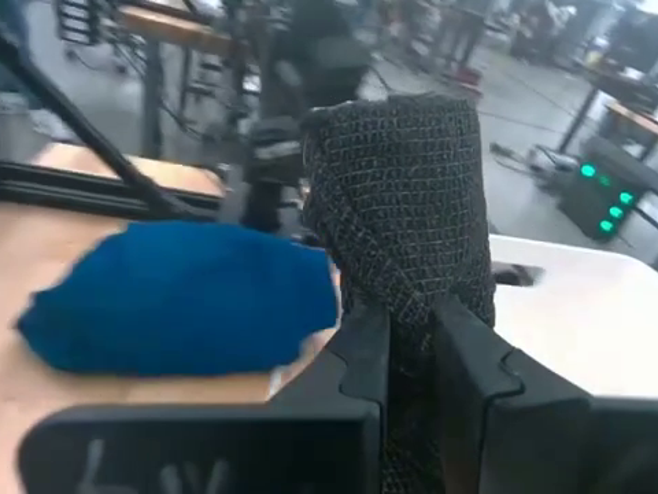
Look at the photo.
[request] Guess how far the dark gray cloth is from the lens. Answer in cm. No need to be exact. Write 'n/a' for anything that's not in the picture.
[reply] 11 cm
